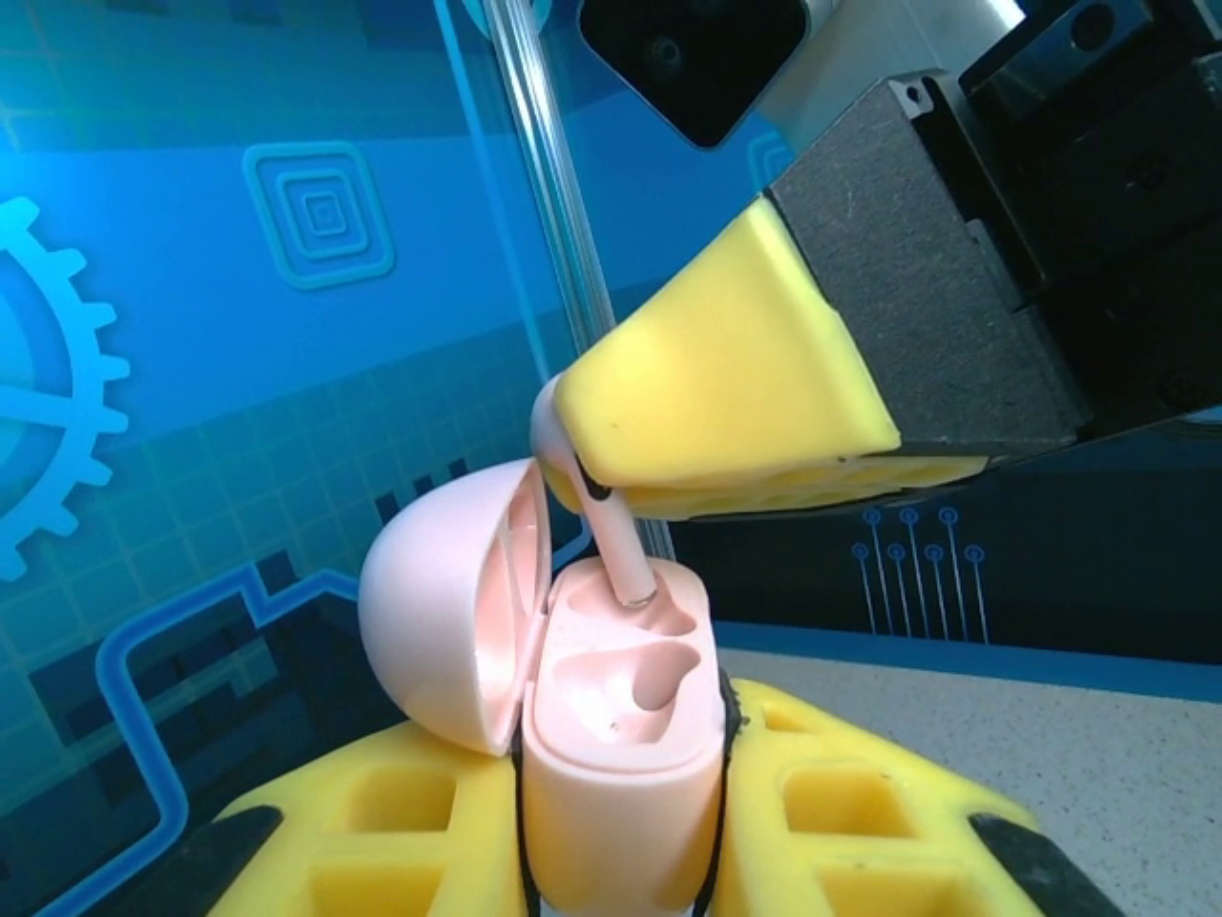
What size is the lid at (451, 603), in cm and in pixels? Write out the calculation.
True span ≈ 2.9 cm
Endpoints: (434, 732), (469, 475)
Span in pixels = sqrt((469 - 434)^2 + (732 - 475)^2) = 259 px
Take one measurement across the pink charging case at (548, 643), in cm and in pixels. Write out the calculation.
True span ≈ 4.8 cm
Endpoints: (432, 491), (711, 856)
Span in pixels = sqrt((711 - 432)^2 + (856 - 491)^2) = 459 px
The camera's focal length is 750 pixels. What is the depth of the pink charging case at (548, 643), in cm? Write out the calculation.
Depth = focal length * true span / span in pixels = 750 * 4.8 / 459 = 7.8 cm
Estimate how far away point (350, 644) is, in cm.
61.1
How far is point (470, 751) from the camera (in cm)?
7.4
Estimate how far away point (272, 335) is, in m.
0.575
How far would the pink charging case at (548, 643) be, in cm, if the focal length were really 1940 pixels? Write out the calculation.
Depth = focal length * true span / span in pixels = 1940 * 4.8 / 459 = 20.3 cm
